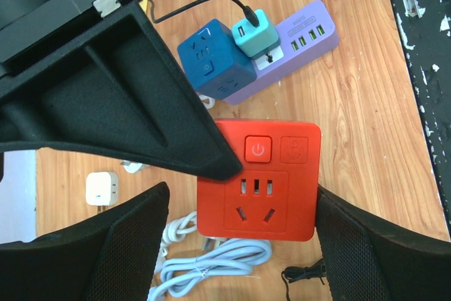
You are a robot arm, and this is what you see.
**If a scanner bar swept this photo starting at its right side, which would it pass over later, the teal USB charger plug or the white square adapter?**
the white square adapter

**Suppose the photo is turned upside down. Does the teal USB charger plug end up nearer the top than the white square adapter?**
no

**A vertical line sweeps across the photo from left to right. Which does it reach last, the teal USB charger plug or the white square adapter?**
the teal USB charger plug

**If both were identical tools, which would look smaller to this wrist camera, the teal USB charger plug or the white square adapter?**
the white square adapter

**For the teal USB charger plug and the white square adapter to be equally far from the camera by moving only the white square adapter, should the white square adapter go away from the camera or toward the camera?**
toward the camera

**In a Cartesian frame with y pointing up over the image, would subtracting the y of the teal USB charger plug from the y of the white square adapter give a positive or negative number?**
negative

